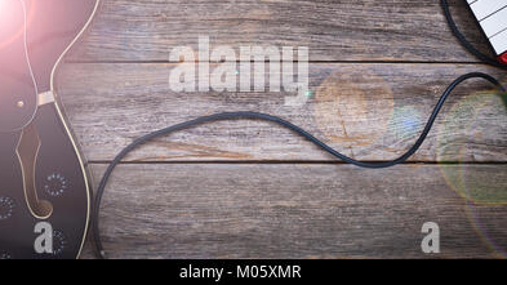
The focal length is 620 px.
Query: Compute the depth of the f-hole in camera coordinates.
Result: roughly 71.4 cm
Query: Measure how far the point at column 121, row 1 and the f-hole near column 30, row 172 are from each other.
Result: roughly 23.1 cm
Query: how far is the point at column 444, row 120 from the point at column 275, row 145 in real life
Result: roughly 21.1 cm
Query: The point at column 214, row 105 is how far from the camera?
Result: roughly 75.9 cm
Query: Distance of the point at column 275, row 145 from the lens?
Result: roughly 75.6 cm
Query: How far is the point at column 121, row 1 from me, looking through this camera?
Result: roughly 76.2 cm
